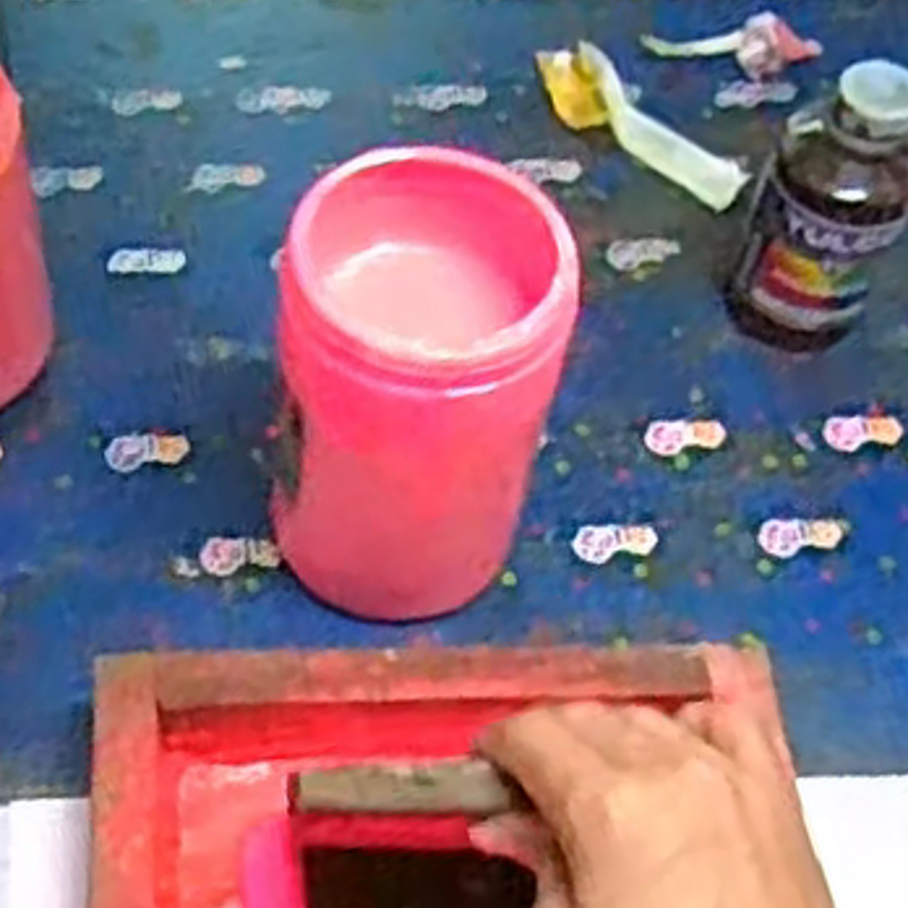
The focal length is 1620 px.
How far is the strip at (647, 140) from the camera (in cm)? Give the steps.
Endpoints: (539, 51), (730, 207)
True span ≈ 11.9 cm
Span in the image = √((730 − 539)² + (207 − 51)²) = 247 px
Distance from the camera = focal length × true span ÷ span in the image = 1620 × 11.9 ÷ 247 = 78.0 cm
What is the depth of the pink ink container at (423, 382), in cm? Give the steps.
Endpoints: (433, 147), (417, 621)
True span ≈ 16.8 cm
Span in the image = √((433 − 417)² + (621 − 147)²) = 474 px
Distance from the camera = focal length × true span ÷ span in the image = 1620 × 16.8 ÷ 474 = 57.4 cm
